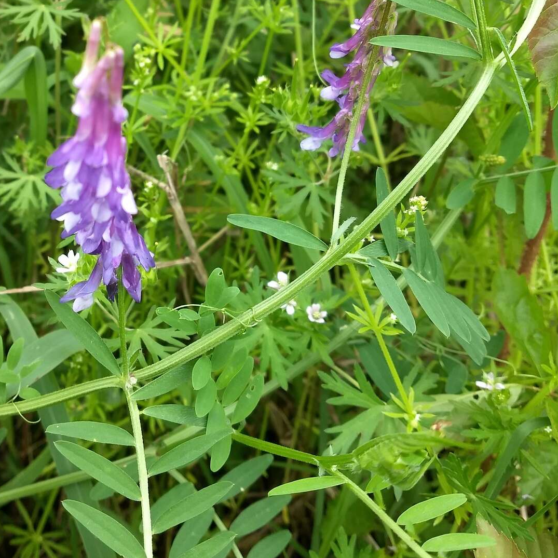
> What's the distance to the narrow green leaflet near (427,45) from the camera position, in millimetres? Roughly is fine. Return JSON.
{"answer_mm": 230}
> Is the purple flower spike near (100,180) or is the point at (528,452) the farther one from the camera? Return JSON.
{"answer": "point at (528,452)"}
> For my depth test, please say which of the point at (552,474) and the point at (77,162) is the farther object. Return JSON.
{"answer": "point at (552,474)"}
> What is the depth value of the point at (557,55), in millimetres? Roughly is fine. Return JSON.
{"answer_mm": 243}
